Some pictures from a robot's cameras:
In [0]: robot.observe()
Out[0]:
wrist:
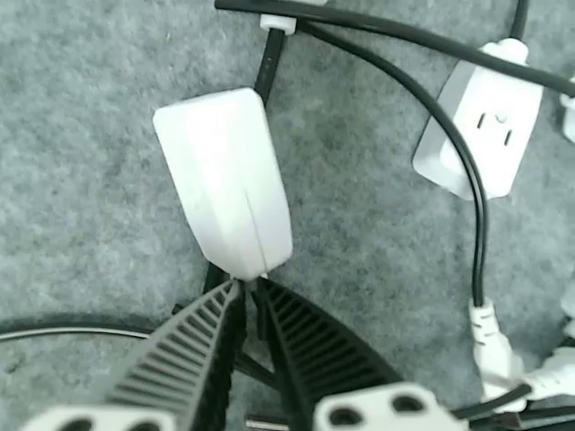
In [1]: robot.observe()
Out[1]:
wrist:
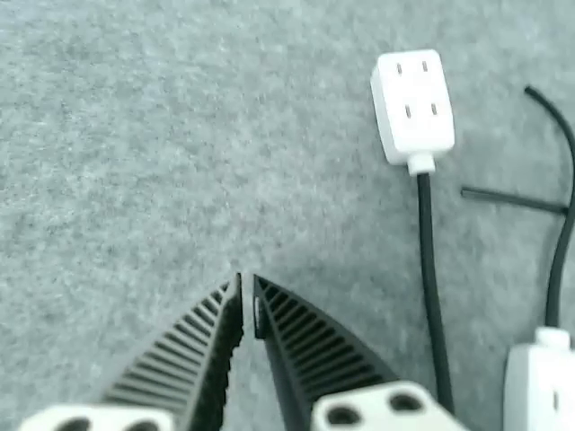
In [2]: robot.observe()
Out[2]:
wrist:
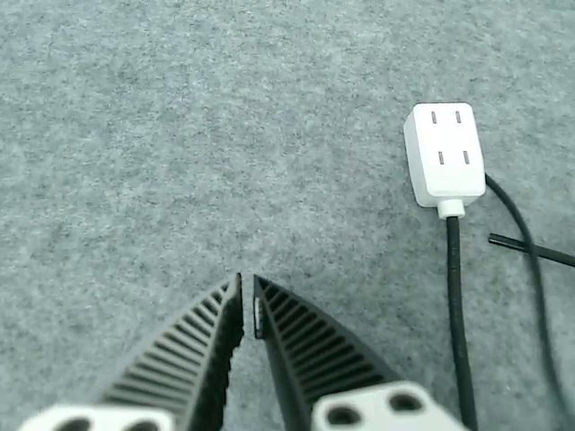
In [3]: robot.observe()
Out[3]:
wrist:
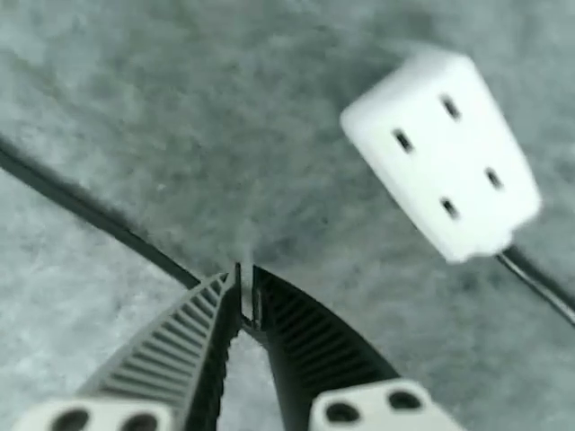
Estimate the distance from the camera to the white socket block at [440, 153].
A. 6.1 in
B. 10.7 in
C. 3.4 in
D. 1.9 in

C

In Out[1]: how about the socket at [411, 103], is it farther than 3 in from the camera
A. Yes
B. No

A

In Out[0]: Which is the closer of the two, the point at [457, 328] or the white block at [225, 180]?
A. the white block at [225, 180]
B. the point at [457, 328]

A

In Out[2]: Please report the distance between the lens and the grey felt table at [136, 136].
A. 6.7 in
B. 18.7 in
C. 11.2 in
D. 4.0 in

A

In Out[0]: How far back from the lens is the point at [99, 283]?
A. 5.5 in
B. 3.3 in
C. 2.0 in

A

